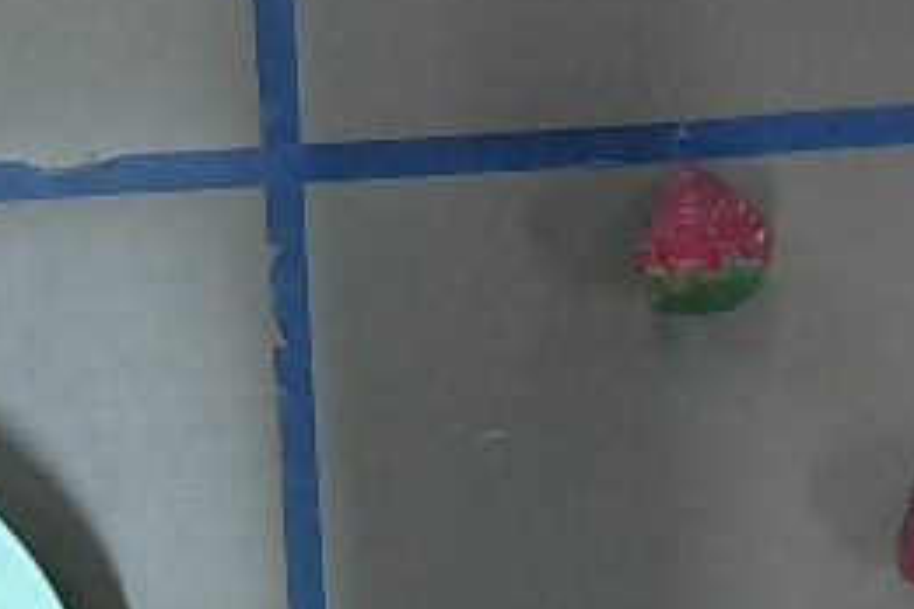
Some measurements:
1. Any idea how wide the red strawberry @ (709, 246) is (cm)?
The width of the red strawberry @ (709, 246) is 3.0 cm.
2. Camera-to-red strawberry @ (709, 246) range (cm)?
The estimated depth of the red strawberry @ (709, 246) from the camera is 38.4 cm.
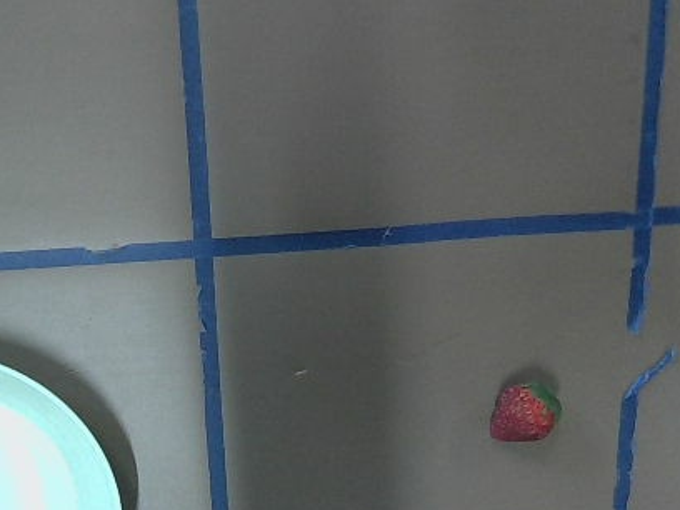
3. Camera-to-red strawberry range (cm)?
The estimated depth of the red strawberry from the camera is 41.6 cm.
